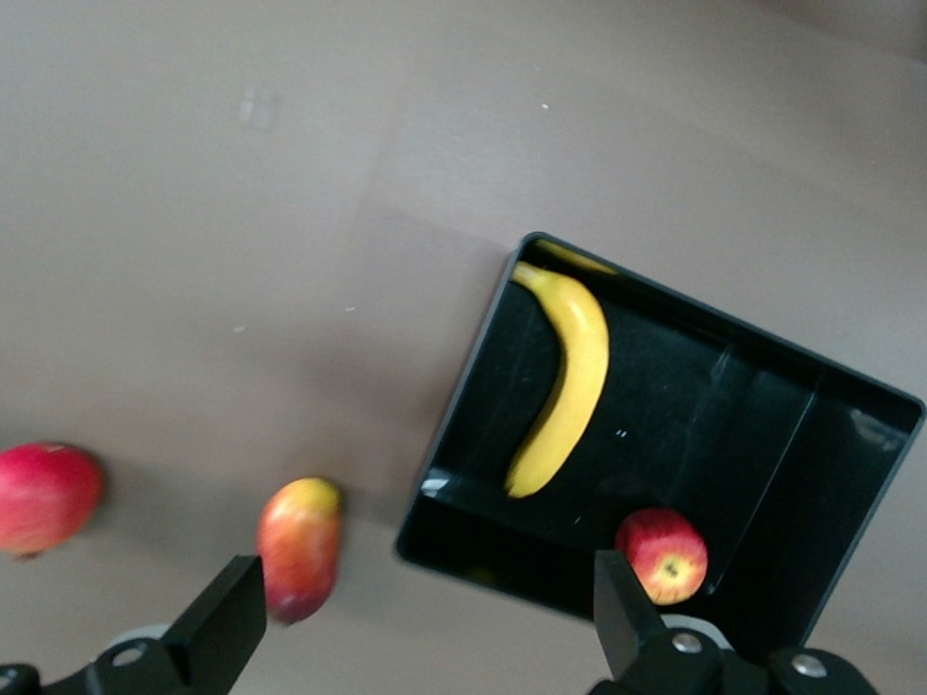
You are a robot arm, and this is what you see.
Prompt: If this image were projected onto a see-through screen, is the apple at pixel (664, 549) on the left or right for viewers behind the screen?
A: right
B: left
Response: B: left

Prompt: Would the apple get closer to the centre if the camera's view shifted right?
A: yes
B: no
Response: A: yes

